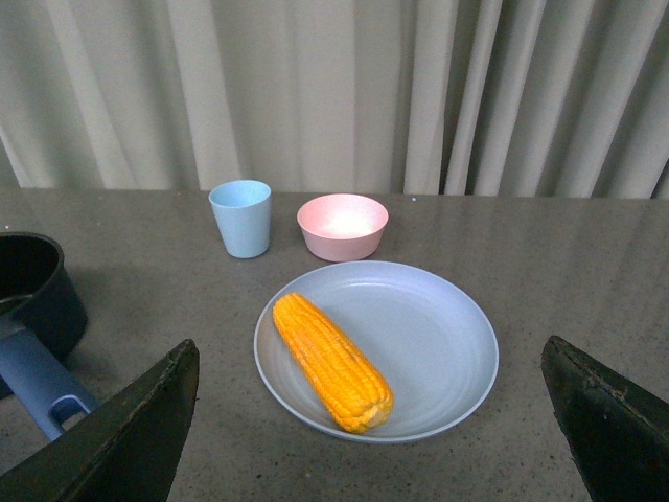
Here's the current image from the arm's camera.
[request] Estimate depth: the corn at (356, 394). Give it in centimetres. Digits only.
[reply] 31.3
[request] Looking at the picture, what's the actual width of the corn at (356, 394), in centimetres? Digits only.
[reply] 4.9
